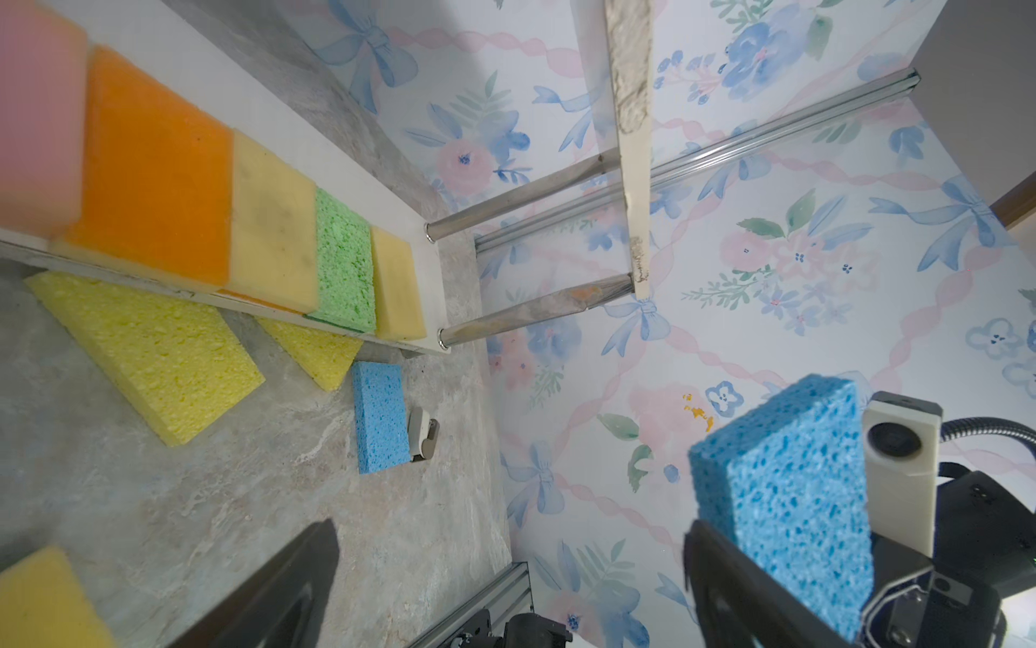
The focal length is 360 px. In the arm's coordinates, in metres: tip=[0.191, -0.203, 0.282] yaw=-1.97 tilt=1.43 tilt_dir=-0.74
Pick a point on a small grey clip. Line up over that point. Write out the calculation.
Small grey clip: pixel (421, 433)
Spot straight below the gripper: left of the image
Offset right in the image ≈ 0.279 m
Offset up in the image ≈ 0.207 m
Image right, in the arm's axes = (cos(yaw), sin(yaw)) = (cos(-1.97), sin(-1.97)) = (-0.389, -0.921)
Image up, in the arm's axes = (-sin(yaw), cos(yaw)) = (0.921, -0.389)
Move = offset right × image right + offset up × image up = 0.279 × (-0.389, -0.921) + 0.207 × (0.921, -0.389) = (0.082, -0.337) m
Goal = tip + move = (0.191, -0.203) + (0.082, -0.337) = (0.273, -0.540) m
Length of the move = √(0.082² + (-0.337)²) = 0.347 m
Already lined up (within 0.02 m)? 0.347 ≥ 0.02, so no
